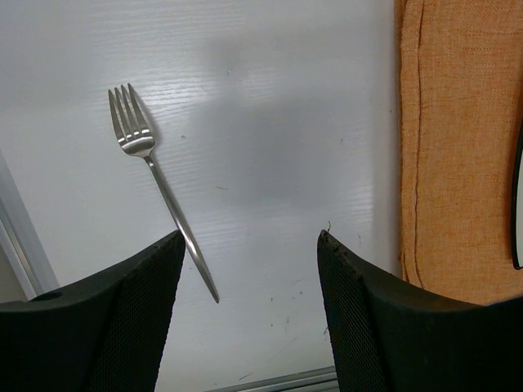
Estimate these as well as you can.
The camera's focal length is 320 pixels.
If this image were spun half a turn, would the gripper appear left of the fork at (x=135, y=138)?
yes
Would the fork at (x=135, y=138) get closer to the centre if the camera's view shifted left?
yes
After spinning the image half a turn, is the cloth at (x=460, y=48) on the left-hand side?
yes
